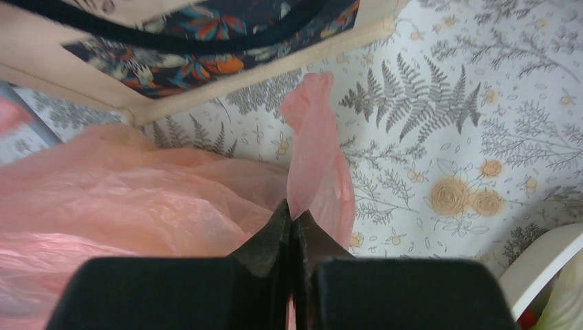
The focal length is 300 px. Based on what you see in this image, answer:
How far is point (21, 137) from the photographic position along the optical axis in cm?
39.0

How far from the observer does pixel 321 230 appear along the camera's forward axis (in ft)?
0.328

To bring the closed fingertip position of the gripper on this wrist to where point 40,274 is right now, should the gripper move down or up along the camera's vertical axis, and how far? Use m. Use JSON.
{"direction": "down", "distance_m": 0.046}

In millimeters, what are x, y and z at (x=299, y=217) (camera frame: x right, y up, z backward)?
(2, -19, -114)

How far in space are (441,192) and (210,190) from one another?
0.256 meters

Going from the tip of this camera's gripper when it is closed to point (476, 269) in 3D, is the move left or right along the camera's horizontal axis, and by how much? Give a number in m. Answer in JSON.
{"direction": "right", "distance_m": 0.021}

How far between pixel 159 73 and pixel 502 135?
36.8 centimetres

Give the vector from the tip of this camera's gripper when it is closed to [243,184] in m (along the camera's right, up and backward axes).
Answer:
(-0.047, 0.003, -0.129)

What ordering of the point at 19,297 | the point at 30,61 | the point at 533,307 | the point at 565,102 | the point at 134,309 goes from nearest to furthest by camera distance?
the point at 134,309, the point at 19,297, the point at 30,61, the point at 533,307, the point at 565,102

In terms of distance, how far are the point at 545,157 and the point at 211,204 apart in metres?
0.357

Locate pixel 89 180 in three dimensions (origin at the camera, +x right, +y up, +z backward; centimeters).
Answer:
(-14.7, -0.9, -21.1)

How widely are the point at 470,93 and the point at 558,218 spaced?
0.547 feet

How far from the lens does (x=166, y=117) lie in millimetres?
370

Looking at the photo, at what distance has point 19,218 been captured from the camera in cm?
18.5

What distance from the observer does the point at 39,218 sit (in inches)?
7.37

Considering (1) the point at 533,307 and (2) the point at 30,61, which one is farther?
(1) the point at 533,307

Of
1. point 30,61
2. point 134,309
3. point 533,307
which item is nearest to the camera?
point 134,309

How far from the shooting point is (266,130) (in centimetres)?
35.7

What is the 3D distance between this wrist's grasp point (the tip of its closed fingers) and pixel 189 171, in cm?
13.8

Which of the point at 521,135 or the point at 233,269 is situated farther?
the point at 521,135

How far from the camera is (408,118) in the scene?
0.340 metres

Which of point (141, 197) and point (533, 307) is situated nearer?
point (141, 197)

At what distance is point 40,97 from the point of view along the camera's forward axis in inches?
15.24

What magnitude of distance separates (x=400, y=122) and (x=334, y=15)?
0.472 ft

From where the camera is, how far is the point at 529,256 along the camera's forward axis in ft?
0.963

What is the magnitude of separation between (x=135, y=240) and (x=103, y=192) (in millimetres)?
44

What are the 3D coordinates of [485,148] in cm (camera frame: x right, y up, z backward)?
(21.5, 2.2, -33.1)
